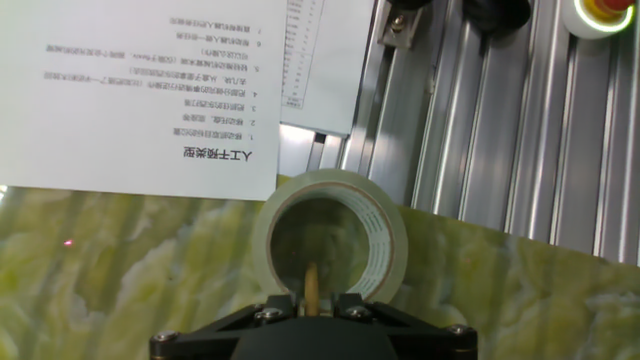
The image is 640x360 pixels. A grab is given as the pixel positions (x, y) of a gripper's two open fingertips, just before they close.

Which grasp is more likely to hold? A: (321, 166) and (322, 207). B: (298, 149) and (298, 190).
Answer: A

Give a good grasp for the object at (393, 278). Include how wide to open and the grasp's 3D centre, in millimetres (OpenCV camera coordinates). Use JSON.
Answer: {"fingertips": [[328, 210], [332, 162]], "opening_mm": 34, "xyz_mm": [5, 8, 319]}

